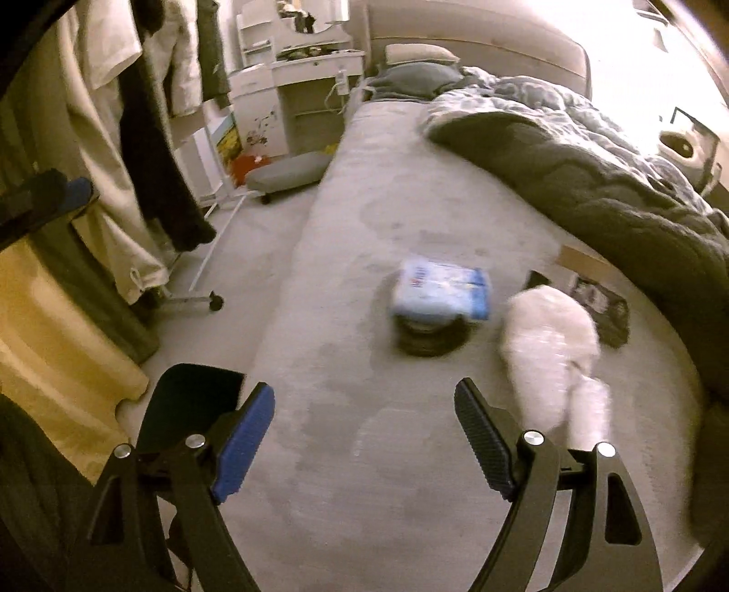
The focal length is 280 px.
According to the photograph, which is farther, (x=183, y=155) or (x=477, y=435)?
(x=183, y=155)

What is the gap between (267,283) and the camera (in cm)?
87.5

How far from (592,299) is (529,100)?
129.3 cm

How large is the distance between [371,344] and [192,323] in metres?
0.815

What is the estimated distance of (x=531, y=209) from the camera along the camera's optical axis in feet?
0.993

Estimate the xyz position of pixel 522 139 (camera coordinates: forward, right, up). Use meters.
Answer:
(0.299, 0.226, 0.239)

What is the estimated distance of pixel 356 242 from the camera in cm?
28.1

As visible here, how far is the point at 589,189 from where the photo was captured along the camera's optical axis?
245 mm

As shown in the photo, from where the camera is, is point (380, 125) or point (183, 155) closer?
point (380, 125)

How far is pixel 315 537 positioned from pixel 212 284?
95.1cm

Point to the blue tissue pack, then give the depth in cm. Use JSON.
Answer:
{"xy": [442, 292], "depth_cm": 19.7}

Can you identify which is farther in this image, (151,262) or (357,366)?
(151,262)

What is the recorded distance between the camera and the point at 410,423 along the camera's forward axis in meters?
0.158

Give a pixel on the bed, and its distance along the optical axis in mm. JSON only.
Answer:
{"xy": [365, 456], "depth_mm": 147}

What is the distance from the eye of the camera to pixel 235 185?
1358mm

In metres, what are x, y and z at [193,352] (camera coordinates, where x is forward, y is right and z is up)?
(0.717, -0.506, -0.134)

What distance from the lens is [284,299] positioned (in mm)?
256

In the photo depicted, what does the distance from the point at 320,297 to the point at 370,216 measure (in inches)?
5.08

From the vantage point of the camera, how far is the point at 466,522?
11.3 cm
